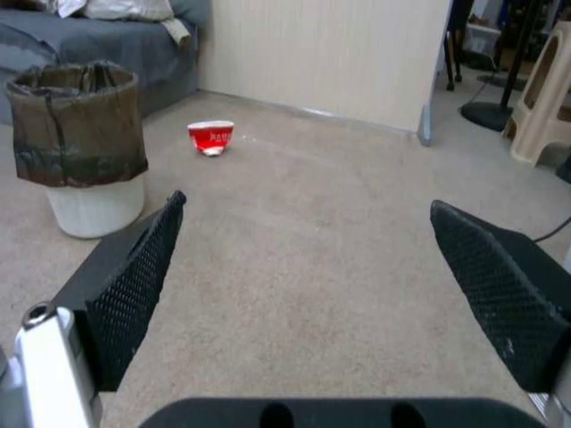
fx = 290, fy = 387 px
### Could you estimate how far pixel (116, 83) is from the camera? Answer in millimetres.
approx. 720 millimetres

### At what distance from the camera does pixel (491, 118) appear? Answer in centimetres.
approx. 157.8 centimetres

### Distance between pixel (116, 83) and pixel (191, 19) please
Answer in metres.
approx. 0.811 metres

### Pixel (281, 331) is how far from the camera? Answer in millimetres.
approx. 519 millimetres

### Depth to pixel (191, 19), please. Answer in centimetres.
approx. 138.7 centimetres

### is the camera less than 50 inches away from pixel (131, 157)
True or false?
true

